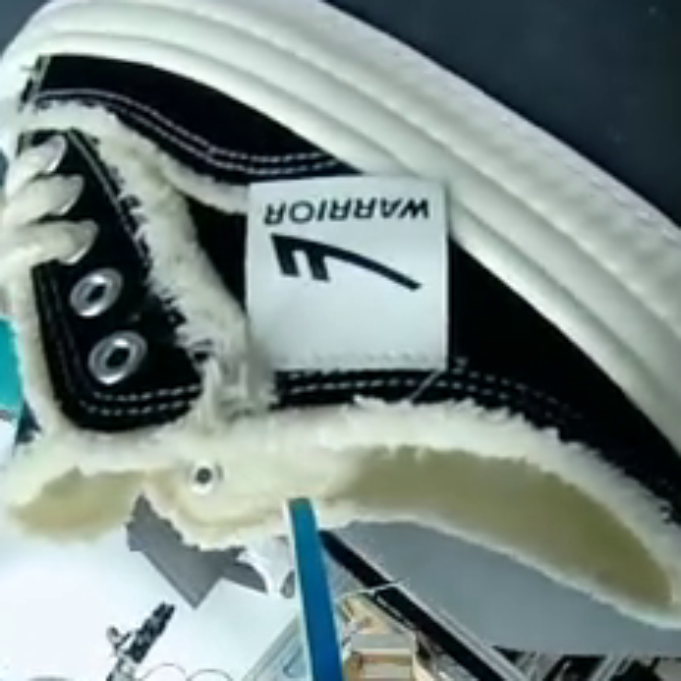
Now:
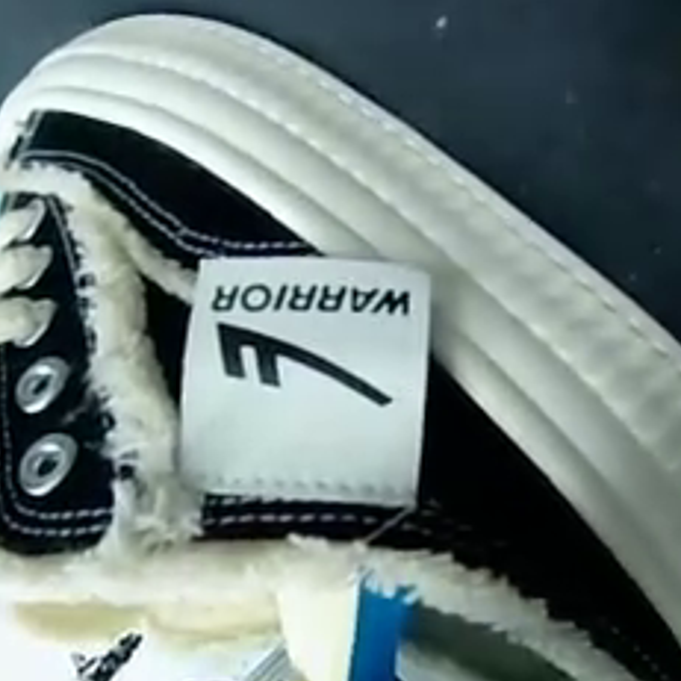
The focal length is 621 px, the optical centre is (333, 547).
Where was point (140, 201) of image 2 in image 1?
[166, 128]
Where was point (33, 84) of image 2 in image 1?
[35, 32]
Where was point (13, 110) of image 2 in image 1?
[16, 58]
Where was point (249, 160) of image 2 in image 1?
[262, 75]
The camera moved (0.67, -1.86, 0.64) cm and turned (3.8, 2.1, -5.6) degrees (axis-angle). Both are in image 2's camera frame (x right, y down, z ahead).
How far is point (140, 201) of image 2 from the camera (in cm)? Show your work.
In image 1: (166, 128)
Lens distortion: too large to triangulate
Estimated depth ≈ 10.8 cm
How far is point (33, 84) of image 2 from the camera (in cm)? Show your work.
In image 1: (35, 32)
Lens distortion: too large to triangulate
Estimated depth ≈ 11.3 cm
